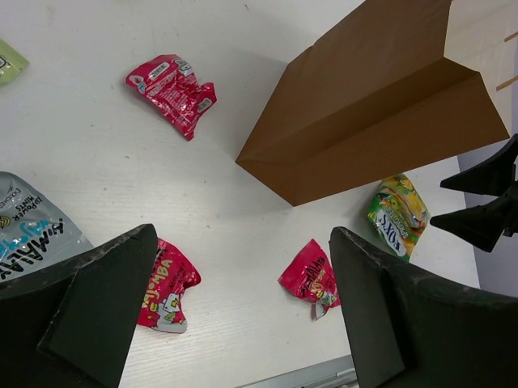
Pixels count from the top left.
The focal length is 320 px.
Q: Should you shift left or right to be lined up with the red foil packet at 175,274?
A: The red foil packet at 175,274? left.
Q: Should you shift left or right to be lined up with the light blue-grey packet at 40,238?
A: The light blue-grey packet at 40,238? left.
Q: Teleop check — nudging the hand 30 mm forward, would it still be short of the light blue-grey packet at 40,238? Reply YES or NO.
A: YES
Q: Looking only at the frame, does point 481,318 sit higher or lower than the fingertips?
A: In the frame, point 481,318 appears lower than the fingertips.
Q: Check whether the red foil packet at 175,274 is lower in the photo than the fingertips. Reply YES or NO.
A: YES.
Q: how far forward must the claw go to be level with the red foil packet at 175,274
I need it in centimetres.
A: That'd be 6.5 cm.
